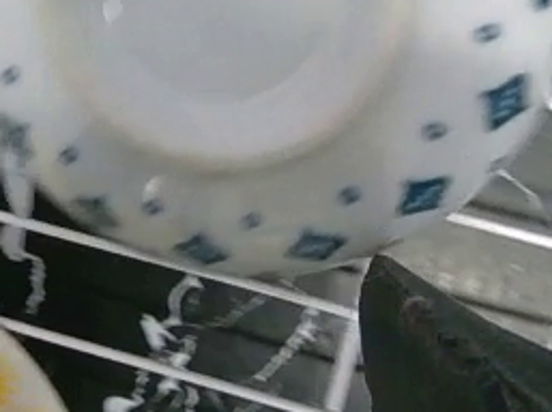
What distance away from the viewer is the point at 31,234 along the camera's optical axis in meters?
0.231

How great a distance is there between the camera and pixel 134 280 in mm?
232

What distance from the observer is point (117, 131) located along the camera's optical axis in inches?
5.51

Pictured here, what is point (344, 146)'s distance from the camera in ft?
0.453

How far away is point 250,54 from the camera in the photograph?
13.7 centimetres

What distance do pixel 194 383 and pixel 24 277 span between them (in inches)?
2.23

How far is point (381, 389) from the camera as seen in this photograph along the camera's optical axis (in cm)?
13.5

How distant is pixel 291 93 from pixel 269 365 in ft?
0.384

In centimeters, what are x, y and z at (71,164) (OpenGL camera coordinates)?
(-3.5, 0.7, -14.2)

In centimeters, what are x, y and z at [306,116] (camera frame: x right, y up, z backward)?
(0.5, 1.4, -13.7)

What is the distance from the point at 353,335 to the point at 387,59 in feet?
0.373

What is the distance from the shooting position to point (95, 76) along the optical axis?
13.8 centimetres

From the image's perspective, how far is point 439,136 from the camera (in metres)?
0.137

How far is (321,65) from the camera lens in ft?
0.445

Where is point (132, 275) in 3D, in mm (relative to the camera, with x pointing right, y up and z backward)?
(-40, -19, -232)
